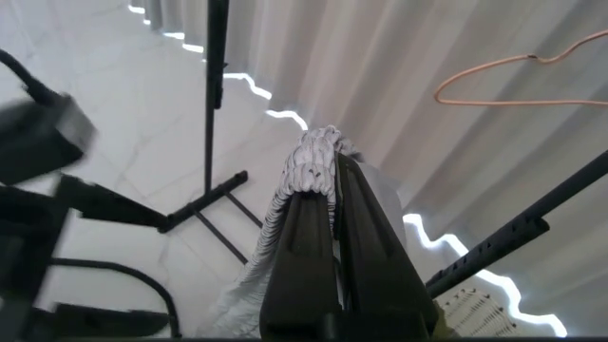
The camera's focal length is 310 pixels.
[request] How far from the camera would you say the point at (441, 144) is in centimetres? Answer in a sentence.
[reply] It's about 117.8 centimetres away.
[request] How far does the camera sit from the point at (455, 94) in centimetres? Tell me briefly.
[reply] 107.0 centimetres, roughly.
[request] how far away is the point at (550, 161) from the camera in this shot
In centimetres, please. Tell me briefly.
[reply] 98.1 centimetres, roughly.
[request] How far away does the point at (220, 200) sit from the point where this was shot in centimetres? Tell me briefly.
[reply] Roughly 120.6 centimetres from the viewpoint.
[request] Which object, the point at (434, 72) or the point at (252, 38), has more distance to the camera? Answer in a sentence.
[reply] It would be the point at (252, 38).
[request] How far back from the lens is the point at (117, 173) in centimetres? Tell me briefly.
[reply] Approximately 117.0 centimetres.
